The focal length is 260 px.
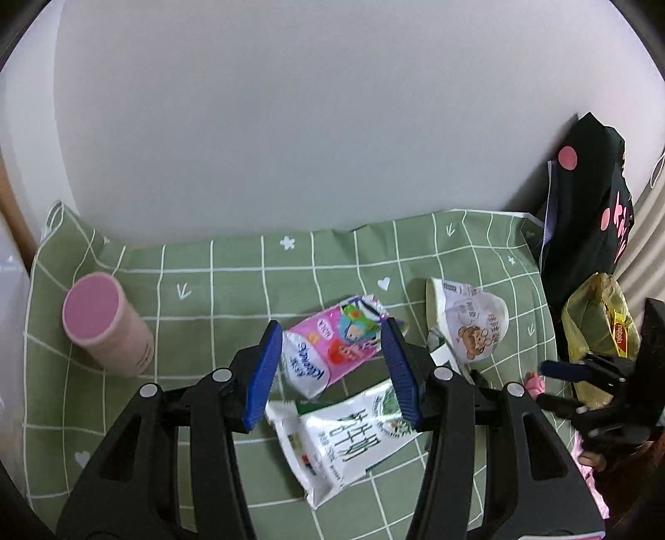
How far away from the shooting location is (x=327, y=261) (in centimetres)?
26.2

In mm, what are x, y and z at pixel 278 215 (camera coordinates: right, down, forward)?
(-49, -49, 237)

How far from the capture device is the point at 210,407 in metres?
0.06

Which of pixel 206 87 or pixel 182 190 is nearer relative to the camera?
pixel 206 87

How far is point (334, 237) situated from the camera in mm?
271

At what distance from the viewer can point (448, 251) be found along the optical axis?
0.912 feet

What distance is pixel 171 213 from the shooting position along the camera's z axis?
19.6 cm

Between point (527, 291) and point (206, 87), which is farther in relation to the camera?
point (527, 291)

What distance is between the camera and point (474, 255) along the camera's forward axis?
271 mm

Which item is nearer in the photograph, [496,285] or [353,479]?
[353,479]

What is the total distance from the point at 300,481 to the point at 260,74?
27.6 centimetres

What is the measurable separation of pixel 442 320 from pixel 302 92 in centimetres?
23.5

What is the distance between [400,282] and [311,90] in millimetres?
212

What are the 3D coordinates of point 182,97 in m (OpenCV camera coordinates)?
(-0.101, -0.115, 0.124)

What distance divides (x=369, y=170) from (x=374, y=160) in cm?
1.0

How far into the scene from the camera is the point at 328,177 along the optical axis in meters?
0.22

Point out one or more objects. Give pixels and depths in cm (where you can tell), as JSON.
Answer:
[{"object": "crumpled white paper cup", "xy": [470, 324], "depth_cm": 22.5}, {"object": "pink snack wrapper", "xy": [333, 345], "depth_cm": 20.6}, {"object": "pink tube", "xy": [106, 326]}, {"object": "green cloth", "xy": [216, 287], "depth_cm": 21.3}, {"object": "green-and-white packet", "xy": [345, 436], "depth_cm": 14.1}]

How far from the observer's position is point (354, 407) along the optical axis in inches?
6.00
